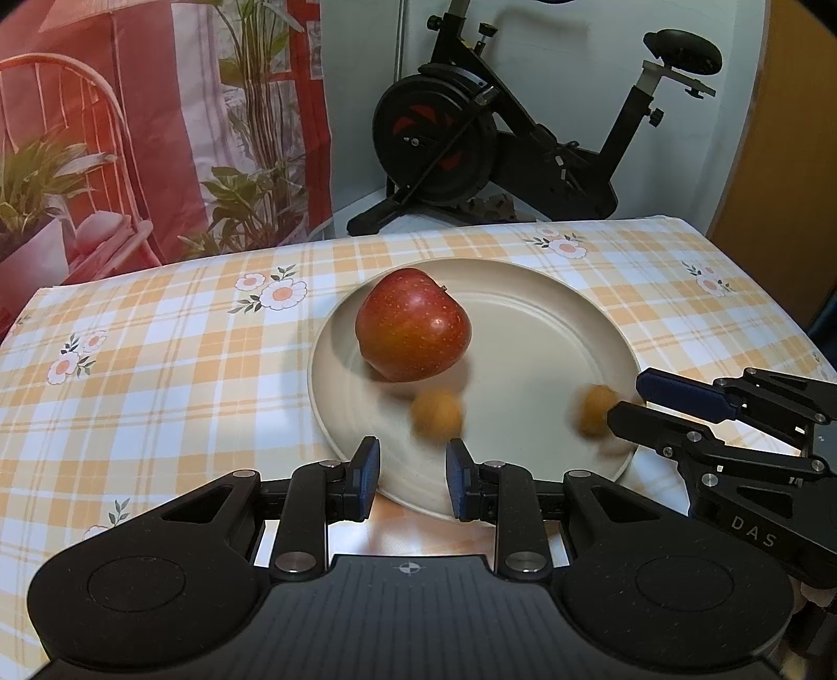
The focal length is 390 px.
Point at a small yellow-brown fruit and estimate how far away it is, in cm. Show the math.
Pixel: (437, 411)
Edge pixels: (437, 388), (437, 442)
Span in the image = 442 - 388 = 54 px
Real span ~ 2.9 cm
Depth = focal length * real span / span in the image = 390 * 2.9 / 54 = 20.9 cm
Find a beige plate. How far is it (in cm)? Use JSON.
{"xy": [542, 341], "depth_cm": 25.7}
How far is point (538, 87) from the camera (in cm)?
105.9
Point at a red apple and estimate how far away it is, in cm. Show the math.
Pixel: (411, 329)
Edge pixels: (372, 291), (449, 368)
Span in the image = sqrt((449 - 372)**2 + (368 - 291)**2) = 109 px
Real span ~ 5.9 cm
Depth = focal length * real span / span in the image = 390 * 5.9 / 109 = 21.1 cm
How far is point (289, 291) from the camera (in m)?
0.30
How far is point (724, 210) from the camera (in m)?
0.54
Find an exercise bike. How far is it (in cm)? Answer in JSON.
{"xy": [440, 145], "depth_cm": 112.2}
